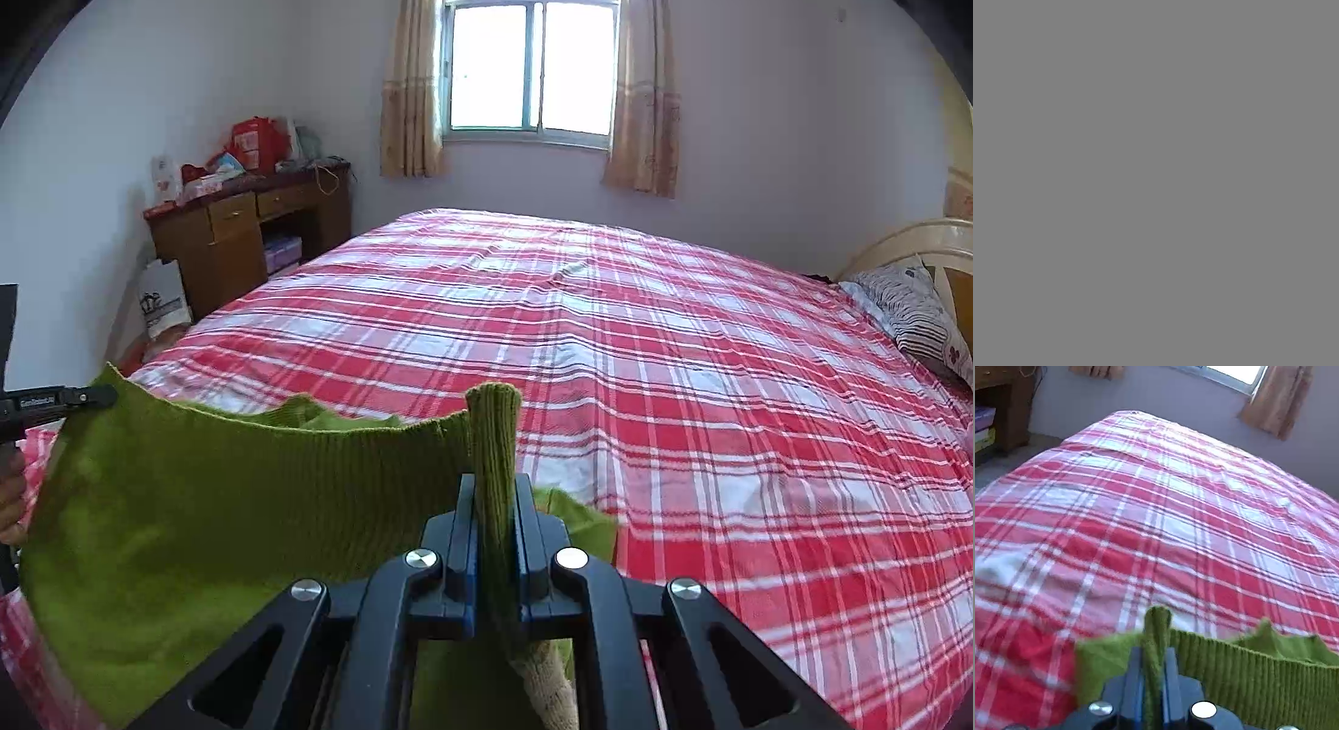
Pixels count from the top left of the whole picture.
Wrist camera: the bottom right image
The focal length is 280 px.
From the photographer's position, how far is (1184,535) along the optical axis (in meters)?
0.359

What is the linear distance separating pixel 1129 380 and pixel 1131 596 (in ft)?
6.331

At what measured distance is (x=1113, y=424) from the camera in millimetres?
795

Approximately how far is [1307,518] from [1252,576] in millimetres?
447

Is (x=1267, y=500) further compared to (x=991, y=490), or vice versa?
(x=1267, y=500)

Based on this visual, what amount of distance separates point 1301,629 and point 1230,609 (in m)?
0.108

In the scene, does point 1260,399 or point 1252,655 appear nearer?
point 1252,655

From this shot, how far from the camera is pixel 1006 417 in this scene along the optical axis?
4.963 ft

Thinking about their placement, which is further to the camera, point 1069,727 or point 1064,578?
point 1064,578

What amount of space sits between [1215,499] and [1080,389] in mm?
1750

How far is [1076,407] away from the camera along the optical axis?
1.808 m

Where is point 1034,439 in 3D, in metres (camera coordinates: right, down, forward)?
(-0.946, -0.886, 1.917)

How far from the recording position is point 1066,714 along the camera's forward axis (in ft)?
0.459

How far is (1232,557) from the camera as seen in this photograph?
36.4cm

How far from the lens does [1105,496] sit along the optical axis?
0.369 meters

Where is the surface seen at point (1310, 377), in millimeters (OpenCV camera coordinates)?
(1060, -1242, 1451)

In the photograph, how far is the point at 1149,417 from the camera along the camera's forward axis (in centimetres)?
109.5

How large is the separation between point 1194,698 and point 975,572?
0.201 meters

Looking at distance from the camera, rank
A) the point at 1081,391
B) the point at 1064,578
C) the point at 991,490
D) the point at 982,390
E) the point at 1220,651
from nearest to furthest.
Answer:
the point at 1220,651, the point at 1064,578, the point at 991,490, the point at 982,390, the point at 1081,391

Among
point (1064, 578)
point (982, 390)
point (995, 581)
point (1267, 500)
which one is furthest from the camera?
point (982, 390)

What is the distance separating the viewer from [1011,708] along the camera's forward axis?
129 millimetres

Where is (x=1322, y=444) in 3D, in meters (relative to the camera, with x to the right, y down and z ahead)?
(1.259, -0.836, 1.757)

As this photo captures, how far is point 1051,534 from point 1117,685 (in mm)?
215
